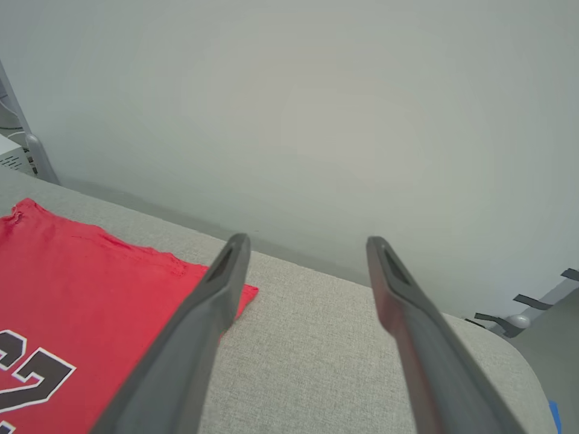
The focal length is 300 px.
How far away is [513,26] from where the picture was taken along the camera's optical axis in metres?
0.308

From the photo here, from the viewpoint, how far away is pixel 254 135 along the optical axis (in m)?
0.504

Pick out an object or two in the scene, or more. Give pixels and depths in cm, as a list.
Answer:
- pale wall (333,120): 44.3 cm

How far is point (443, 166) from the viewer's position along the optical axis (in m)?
0.431

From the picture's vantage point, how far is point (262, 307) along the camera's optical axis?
1.159 ft

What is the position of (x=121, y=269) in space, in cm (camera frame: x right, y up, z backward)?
(-19.9, -6.2, -35.2)

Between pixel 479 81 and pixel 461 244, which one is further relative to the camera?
pixel 461 244

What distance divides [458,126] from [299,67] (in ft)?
0.762

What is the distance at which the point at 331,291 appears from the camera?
15.53 inches

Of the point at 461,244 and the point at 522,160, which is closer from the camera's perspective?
the point at 522,160

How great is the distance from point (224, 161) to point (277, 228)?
0.176 meters

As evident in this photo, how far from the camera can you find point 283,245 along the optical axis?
0.656 m

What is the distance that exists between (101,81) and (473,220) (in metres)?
0.702

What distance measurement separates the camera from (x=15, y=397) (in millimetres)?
240

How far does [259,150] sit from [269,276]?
23.6 cm

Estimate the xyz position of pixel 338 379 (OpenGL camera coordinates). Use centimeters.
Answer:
(5.0, -16.9, -30.4)

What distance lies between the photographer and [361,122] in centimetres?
43.0

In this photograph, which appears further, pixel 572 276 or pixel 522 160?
pixel 572 276
